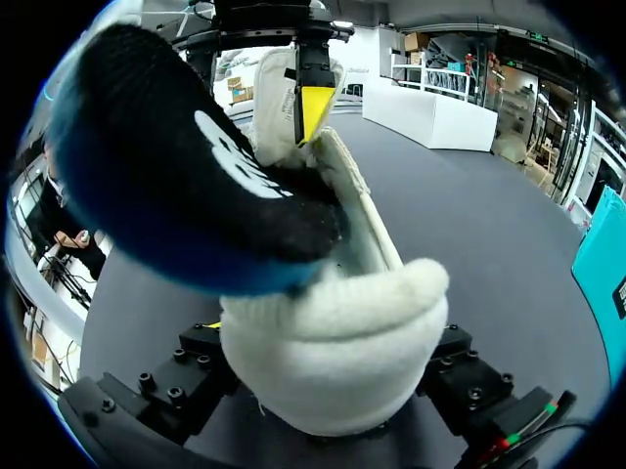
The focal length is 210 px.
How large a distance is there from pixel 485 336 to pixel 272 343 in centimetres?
16.9

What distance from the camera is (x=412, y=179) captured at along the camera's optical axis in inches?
11.72

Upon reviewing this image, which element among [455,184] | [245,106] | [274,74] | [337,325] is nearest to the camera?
[337,325]

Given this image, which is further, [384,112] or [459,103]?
[384,112]

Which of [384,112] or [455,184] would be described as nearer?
[455,184]

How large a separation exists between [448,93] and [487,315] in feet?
12.976

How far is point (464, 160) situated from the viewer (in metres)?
0.381

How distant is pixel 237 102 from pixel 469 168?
4.463 m

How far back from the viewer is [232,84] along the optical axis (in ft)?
9.379

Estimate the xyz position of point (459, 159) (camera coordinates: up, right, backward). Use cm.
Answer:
(18.9, 30.9, -38.2)

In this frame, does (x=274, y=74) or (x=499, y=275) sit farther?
(x=499, y=275)

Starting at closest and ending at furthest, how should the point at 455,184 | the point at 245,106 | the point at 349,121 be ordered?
the point at 455,184
the point at 349,121
the point at 245,106

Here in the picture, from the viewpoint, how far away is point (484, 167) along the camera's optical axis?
36.7 centimetres

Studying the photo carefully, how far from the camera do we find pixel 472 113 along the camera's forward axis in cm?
35.8

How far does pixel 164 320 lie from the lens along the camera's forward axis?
0.133 m

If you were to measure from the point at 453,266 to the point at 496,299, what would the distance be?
0.058 meters

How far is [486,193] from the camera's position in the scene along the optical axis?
275 millimetres

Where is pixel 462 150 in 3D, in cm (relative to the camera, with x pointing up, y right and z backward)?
(24.6, 36.9, -43.5)

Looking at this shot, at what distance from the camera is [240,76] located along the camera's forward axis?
109.26 inches

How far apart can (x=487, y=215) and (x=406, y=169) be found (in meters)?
0.159

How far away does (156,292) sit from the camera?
15.4 centimetres

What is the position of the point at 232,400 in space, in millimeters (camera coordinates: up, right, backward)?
(-107, -64, -96)

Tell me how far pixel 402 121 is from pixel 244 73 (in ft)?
13.499
